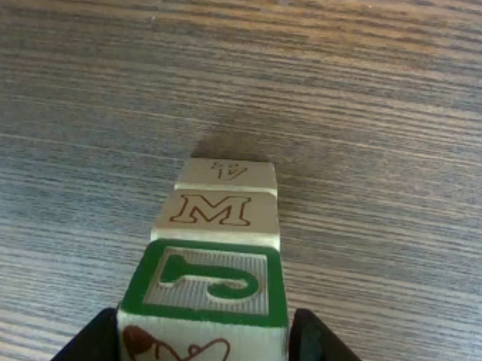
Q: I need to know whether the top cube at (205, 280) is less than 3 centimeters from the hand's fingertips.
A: yes
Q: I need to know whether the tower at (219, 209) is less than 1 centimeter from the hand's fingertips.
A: no
